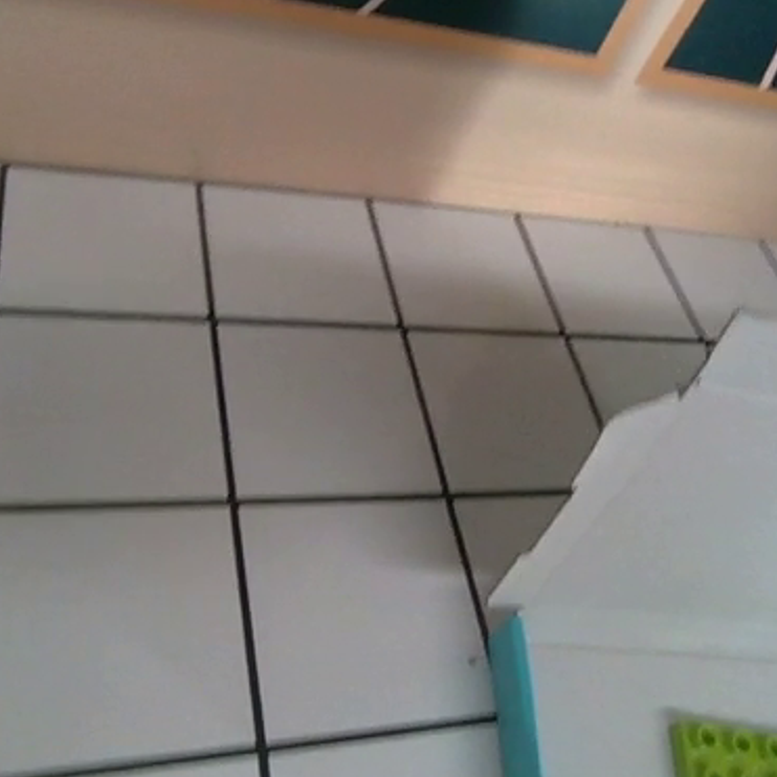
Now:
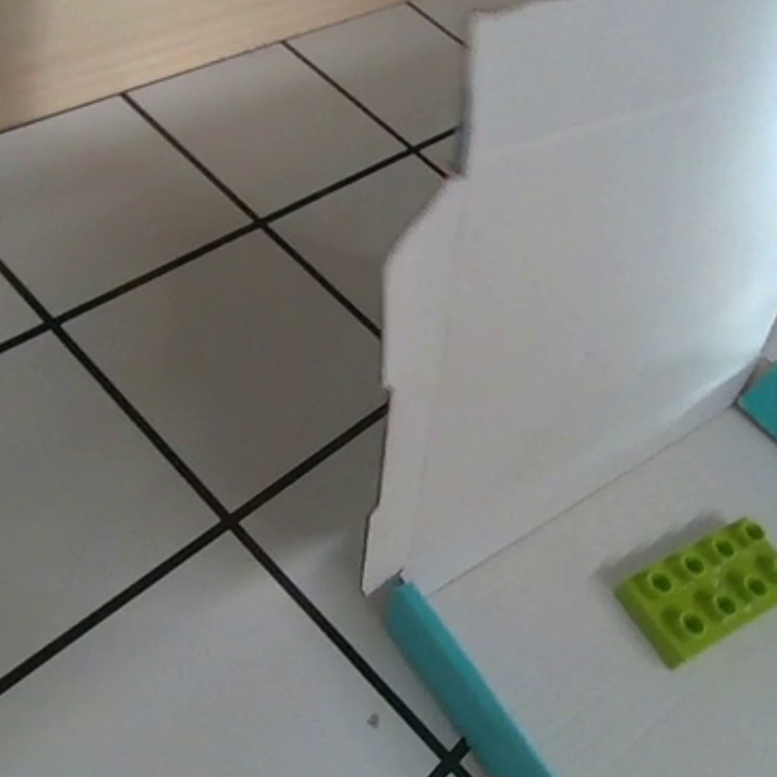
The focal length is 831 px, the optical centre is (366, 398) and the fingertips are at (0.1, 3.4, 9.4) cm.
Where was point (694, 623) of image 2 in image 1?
out of view
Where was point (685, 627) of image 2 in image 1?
out of view
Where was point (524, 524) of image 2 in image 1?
[627, 634]
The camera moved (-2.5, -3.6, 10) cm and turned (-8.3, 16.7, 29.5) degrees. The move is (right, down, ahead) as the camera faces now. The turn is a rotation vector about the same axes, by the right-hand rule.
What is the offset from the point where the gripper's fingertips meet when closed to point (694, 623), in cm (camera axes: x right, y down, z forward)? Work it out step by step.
Match in image 1: out of view, so can't triangulate
Depth by eye ≈ 28.0 cm
Right of the camera = (x − centre x) × depth ÷ focal length = (694 − 366) × 28.0 ÷ 831 = 11.1 cm
Down from the camera = (y − centre y) × depth ÷ focal length = (623 − 398) × 28.0 ÷ 831 = 7.6 cm
From the fingertips = (right, down, depth) − fingertips = (11.1, 7.6, 28.0) − (0.1, 3.4, 9.4) = (11.0, 4.2, 18.6) cm
Is that point where the fingertips would close? no
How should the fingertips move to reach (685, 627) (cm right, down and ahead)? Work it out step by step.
Match in image 1: out of view, so can't triangulate
Depth by eye ≈ 27.6 cm
Right of the camera = (x − centre x) × depth ÷ focal length = (685 − 366) × 27.6 ÷ 831 = 10.6 cm
Down from the camera = (y − centre y) × depth ÷ focal length = (627 − 398) × 27.6 ÷ 831 = 7.6 cm
From the fingertips = (right, down, depth) − fingertips = (10.6, 7.6, 27.6) − (0.1, 3.4, 9.4) = (10.5, 4.2, 18.2) cm
Is that point where the fingertips would close? no
